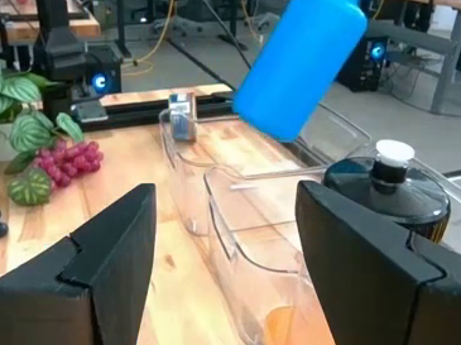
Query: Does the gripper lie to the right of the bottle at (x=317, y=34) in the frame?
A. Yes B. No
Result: B.
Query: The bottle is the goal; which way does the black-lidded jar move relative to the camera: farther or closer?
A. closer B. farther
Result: B.
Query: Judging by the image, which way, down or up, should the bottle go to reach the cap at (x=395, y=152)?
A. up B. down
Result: B.
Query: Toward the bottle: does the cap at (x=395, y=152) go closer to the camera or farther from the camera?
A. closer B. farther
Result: B.
